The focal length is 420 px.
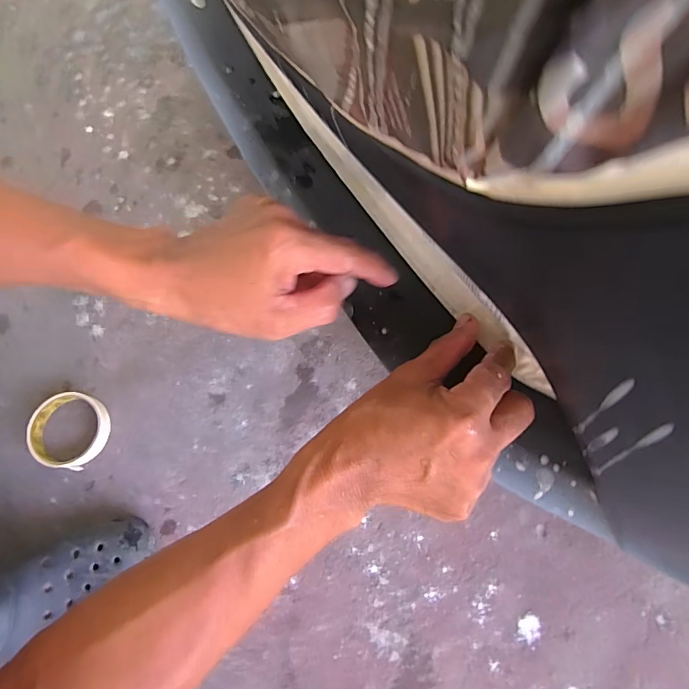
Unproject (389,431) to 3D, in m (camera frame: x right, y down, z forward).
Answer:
(0.026, 0.050, 0.244)

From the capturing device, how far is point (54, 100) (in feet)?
2.220

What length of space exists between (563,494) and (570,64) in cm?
28.4

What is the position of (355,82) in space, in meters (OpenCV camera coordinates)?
(0.004, -0.107, 0.173)

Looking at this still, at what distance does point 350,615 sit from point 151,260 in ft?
1.364

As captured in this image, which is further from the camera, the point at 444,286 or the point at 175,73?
the point at 175,73

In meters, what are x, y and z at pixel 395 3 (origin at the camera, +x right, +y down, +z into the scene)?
(0.014, -0.095, 0.118)

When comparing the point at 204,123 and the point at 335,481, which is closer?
the point at 335,481

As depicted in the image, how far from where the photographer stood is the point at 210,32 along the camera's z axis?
17.08 inches

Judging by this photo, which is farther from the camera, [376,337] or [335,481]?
[376,337]

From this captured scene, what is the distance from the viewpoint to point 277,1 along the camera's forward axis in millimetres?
164

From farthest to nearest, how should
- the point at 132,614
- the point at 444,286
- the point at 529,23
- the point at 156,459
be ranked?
the point at 156,459
the point at 444,286
the point at 132,614
the point at 529,23

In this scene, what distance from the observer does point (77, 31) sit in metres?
0.711

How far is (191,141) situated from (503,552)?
70.3 cm

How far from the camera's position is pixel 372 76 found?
0.149m

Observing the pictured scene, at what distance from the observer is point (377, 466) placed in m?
0.249

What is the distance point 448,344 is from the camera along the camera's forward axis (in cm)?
28.8

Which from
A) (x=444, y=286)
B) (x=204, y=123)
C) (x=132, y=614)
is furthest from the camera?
(x=204, y=123)

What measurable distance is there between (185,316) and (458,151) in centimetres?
19.6

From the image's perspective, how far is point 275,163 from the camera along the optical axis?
386 mm

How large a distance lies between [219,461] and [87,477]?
0.508ft

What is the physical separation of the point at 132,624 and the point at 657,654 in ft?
1.737

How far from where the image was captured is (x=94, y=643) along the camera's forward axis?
0.222m
